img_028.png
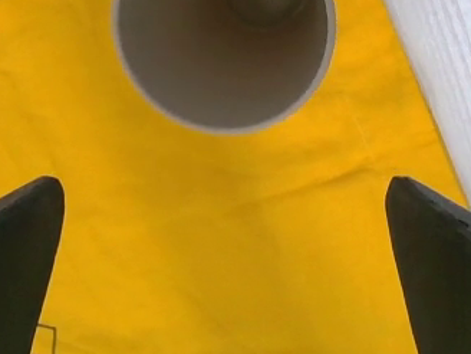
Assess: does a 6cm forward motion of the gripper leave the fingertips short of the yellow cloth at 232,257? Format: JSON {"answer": true}
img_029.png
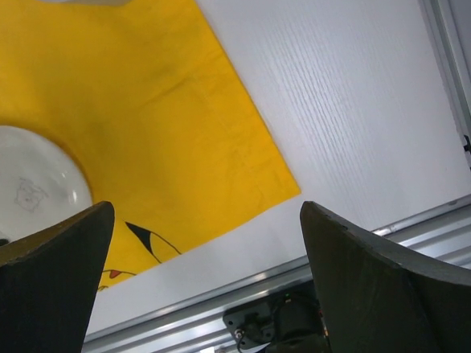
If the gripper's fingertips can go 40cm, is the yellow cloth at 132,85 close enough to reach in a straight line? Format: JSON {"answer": true}
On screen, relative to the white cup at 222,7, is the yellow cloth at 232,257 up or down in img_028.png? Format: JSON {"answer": "down"}
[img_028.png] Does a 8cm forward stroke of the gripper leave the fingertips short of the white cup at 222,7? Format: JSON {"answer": true}
